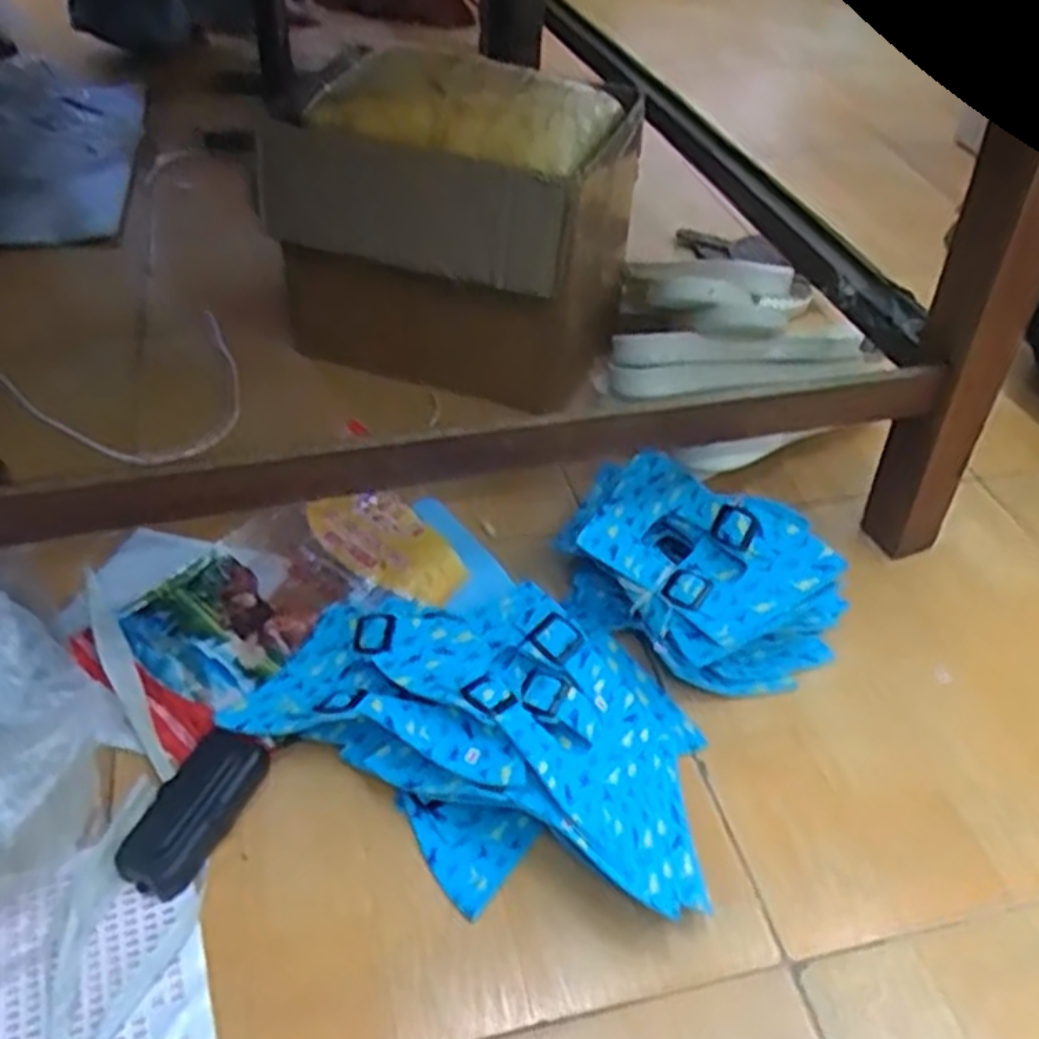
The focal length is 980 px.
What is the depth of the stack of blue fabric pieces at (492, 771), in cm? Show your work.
Opposite edges: (326, 612), (709, 912)
Real size ≈ 33.5 cm
Size in pixels = √((709 − 326)² + (912 − 612)²) = 487 px
Depth = focal length × real size / size in pixels = 980 × 33.5 / 487 = 67.4 cm
